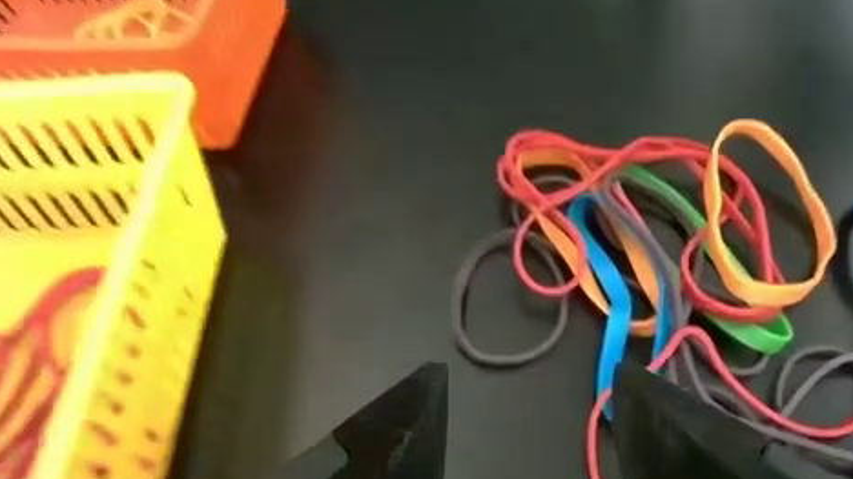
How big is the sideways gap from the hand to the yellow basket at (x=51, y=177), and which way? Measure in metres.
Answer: left: 0.145
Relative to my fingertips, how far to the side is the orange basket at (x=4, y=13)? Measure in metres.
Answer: left: 0.223
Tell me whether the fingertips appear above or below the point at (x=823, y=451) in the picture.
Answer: above
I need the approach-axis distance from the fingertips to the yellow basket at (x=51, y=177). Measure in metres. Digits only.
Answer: 0.087
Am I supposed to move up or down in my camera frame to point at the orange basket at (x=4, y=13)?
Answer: up
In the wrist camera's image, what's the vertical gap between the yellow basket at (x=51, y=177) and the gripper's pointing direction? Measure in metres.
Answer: up: 0.024
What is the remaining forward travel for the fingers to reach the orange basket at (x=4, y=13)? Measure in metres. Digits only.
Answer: 0.188
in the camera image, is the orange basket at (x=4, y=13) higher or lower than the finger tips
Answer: higher
